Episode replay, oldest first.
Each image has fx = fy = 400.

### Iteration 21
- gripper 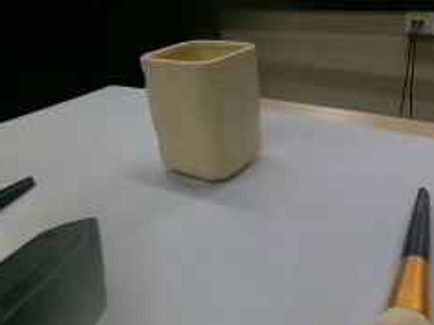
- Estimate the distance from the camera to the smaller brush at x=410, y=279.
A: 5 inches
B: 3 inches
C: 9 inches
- C

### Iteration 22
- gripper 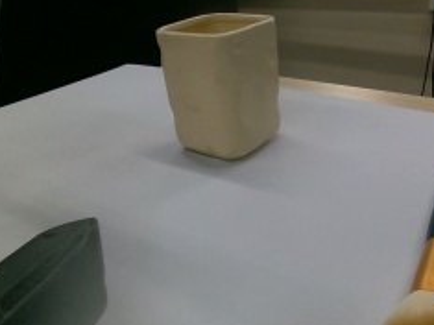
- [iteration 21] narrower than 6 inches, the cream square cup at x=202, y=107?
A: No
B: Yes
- B
